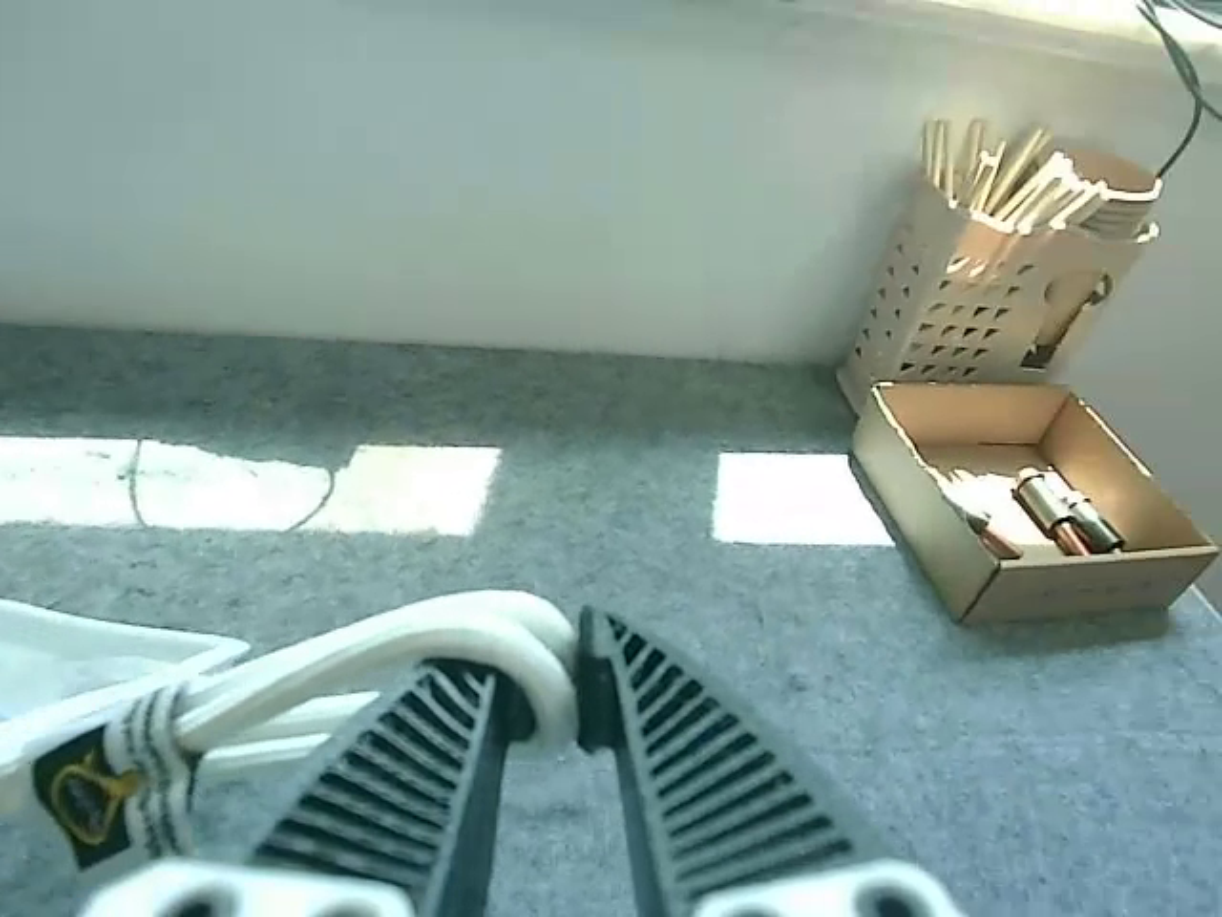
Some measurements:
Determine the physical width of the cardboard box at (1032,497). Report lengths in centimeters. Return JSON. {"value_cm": 17.5}
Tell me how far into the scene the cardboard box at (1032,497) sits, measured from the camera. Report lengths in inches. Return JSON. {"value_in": 21.5}
